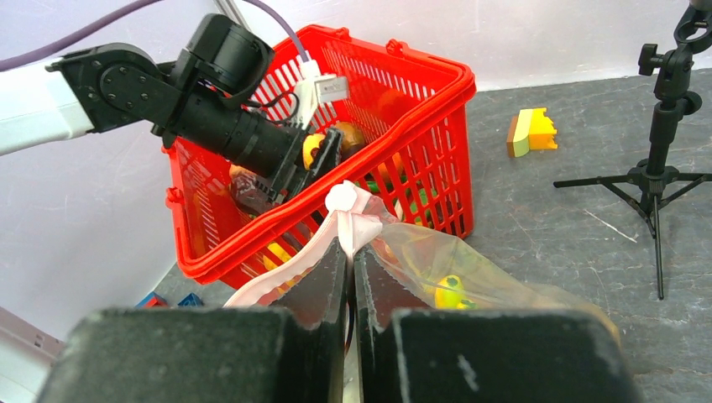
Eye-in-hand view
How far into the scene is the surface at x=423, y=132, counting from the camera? 12.9 inches
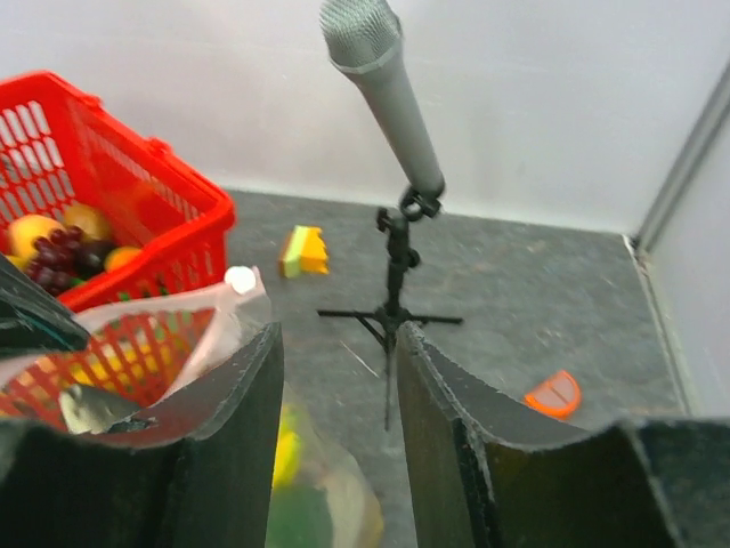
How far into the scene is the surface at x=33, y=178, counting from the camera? 26.6 inches
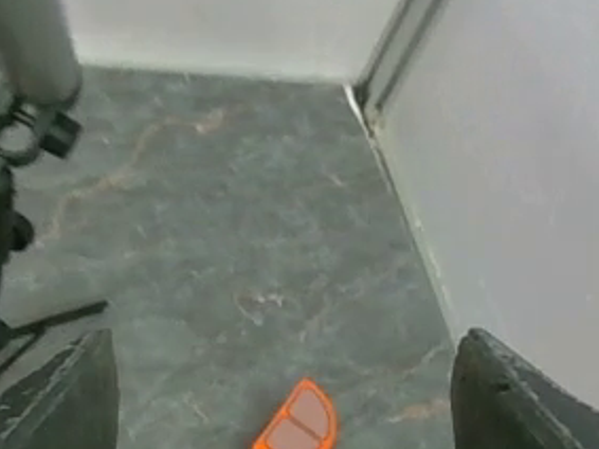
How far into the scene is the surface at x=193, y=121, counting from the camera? 28.9 inches
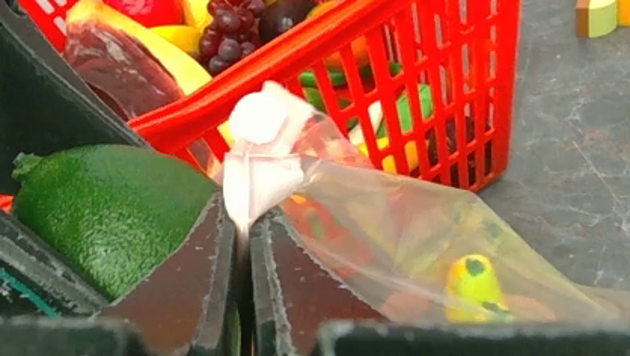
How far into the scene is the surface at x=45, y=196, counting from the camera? 6.3 inches
